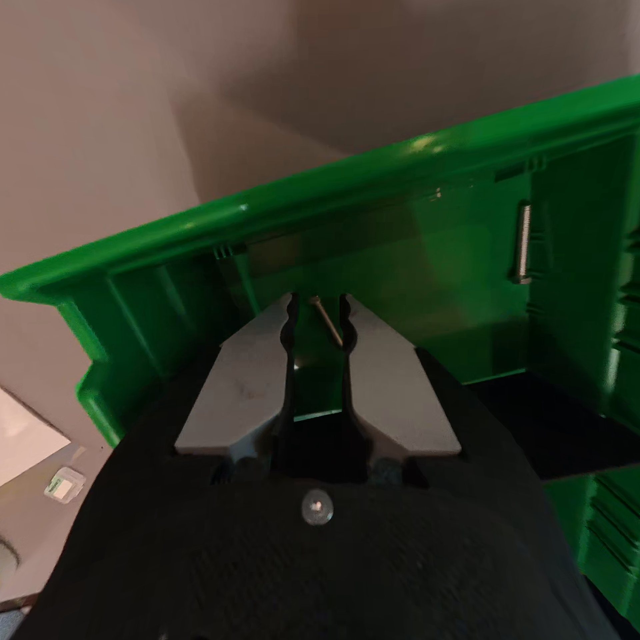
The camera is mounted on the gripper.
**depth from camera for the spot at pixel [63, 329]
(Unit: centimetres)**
~18.2 centimeters

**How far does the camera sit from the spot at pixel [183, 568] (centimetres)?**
~4.3 centimeters

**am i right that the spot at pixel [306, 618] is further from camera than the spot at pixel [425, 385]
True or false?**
false

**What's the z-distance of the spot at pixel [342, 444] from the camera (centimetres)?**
~17.0 centimeters

